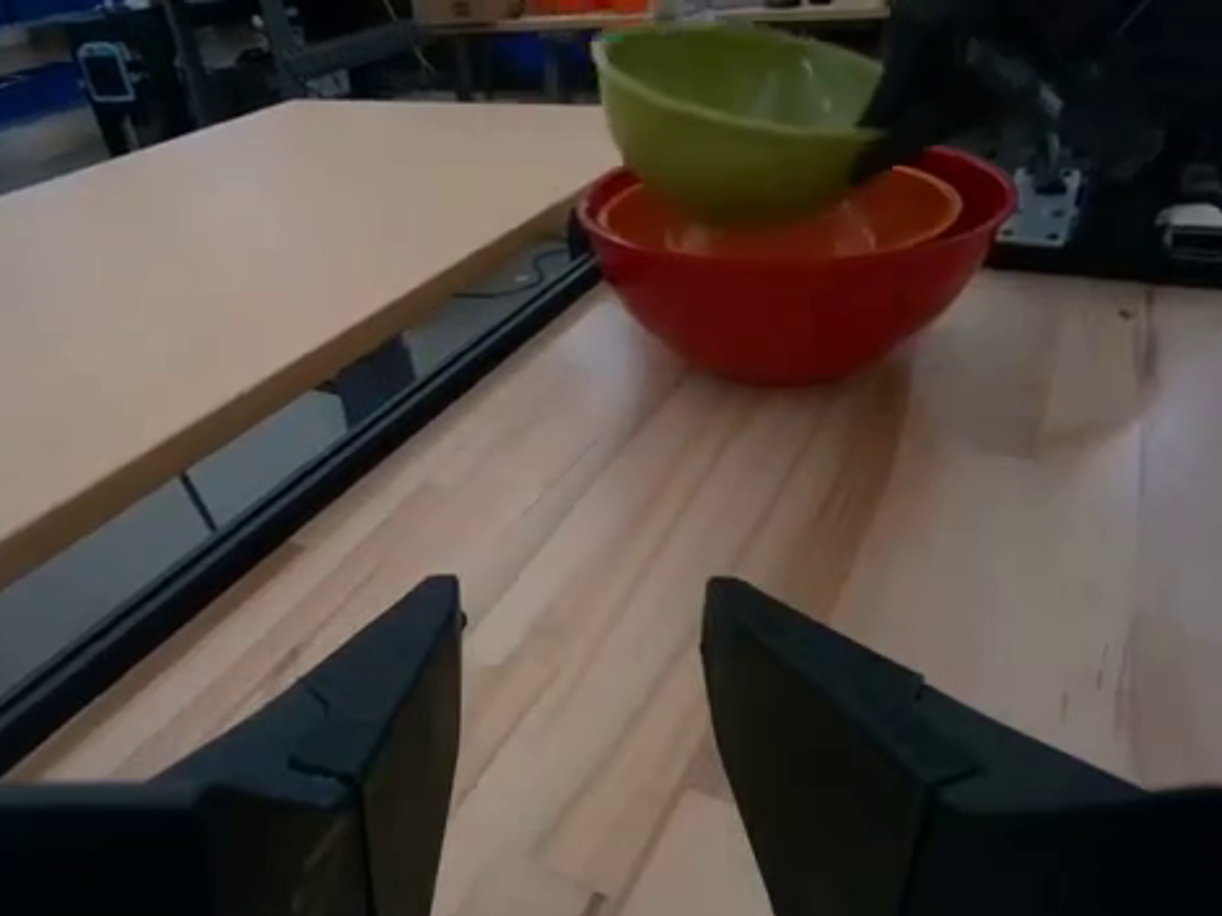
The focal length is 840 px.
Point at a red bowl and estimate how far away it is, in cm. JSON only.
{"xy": [792, 297], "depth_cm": 45.6}
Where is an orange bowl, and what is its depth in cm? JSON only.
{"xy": [805, 232], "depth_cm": 46.4}
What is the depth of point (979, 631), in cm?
35.6
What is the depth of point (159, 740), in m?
0.359
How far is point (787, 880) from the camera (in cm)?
8.2
